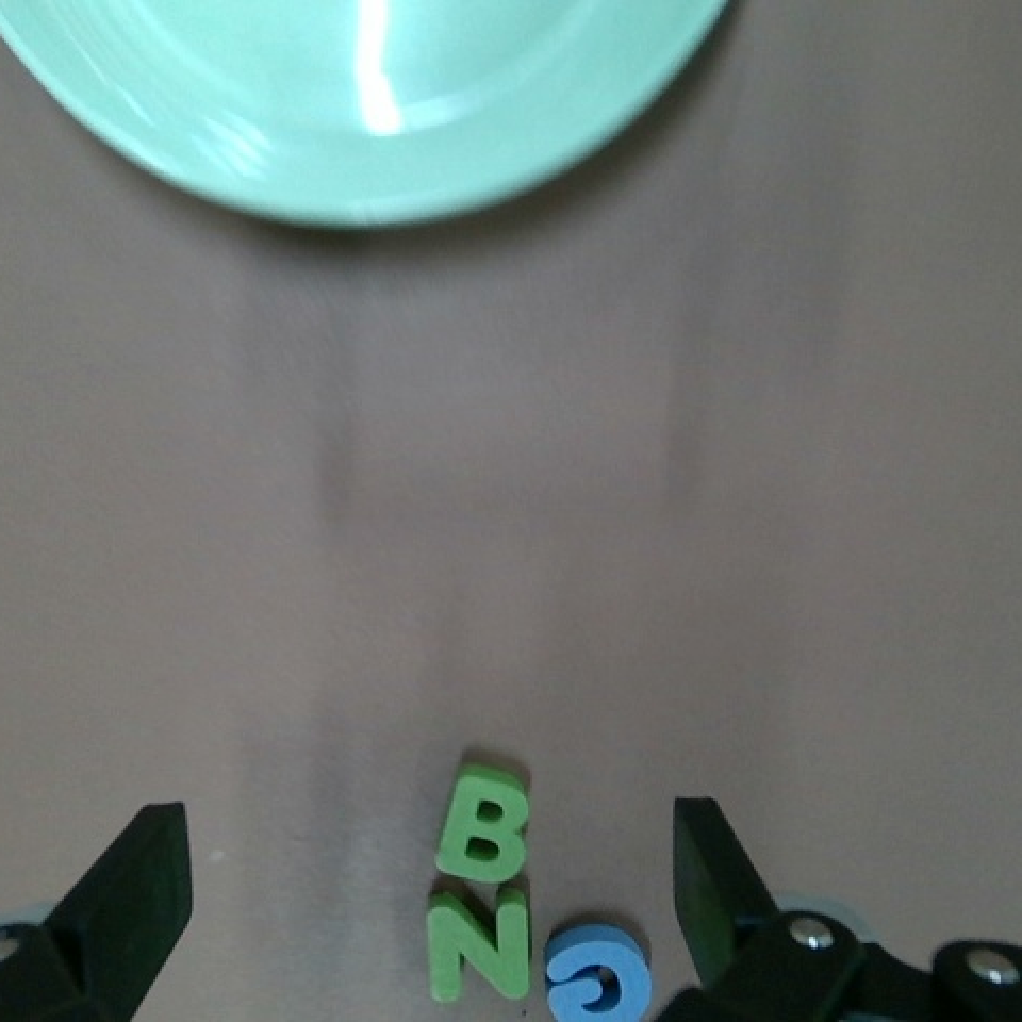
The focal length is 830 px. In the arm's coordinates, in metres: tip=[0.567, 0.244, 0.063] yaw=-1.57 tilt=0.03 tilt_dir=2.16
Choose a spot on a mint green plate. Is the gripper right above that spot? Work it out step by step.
Mint green plate: at (354, 105)
Where the gripper would land: (451, 689)
Gap right in the picture ≈ -0.021 m
Gap up in the picture ≈ 0.157 m
Picture right, in the arm's axes = (cos(yaw), sin(yaw)) = (cos(-1.57), sin(-1.57)) = (0.001, -1.000)
Picture up, in the arm's axes = (-sin(yaw), cos(yaw)) = (1.000, 0.001)
Move = gap right * picture right + gap up * picture up = -0.021 * (0.001, -1.000) + 0.157 * (1.000, 0.001) = (0.157, 0.021) m
New position = tip + move = (0.567, 0.244) + (0.157, 0.021) = (0.724, 0.265) m
Length of the move = sqrt(0.157^2 + 0.021^2) = 0.158 m
Lined up (within 0.02 m)? 0.158 >= 0.02, so no
